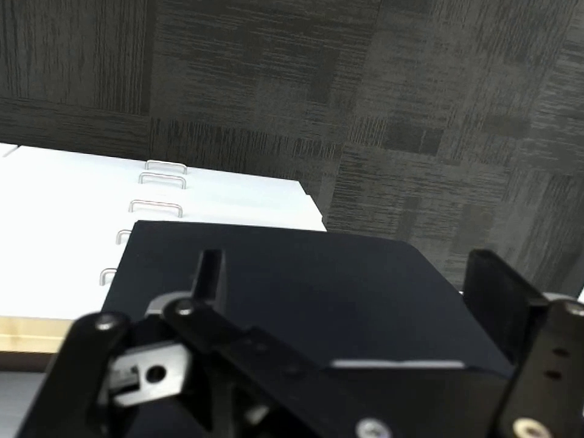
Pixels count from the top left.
- straight-line distance the spot at pixel (102, 50) to the black drawer at (309, 279) (cm): 112.6
- straight-line distance the spot at pixel (182, 226) to the spot at pixel (37, 294) (cm): 30.4
- straight-line distance the spot at pixel (463, 227) to the spot at pixel (354, 99) (cm): 68.6
- straight-line distance the spot at pixel (238, 185) to the spot at pixel (32, 217) (cm): 53.5
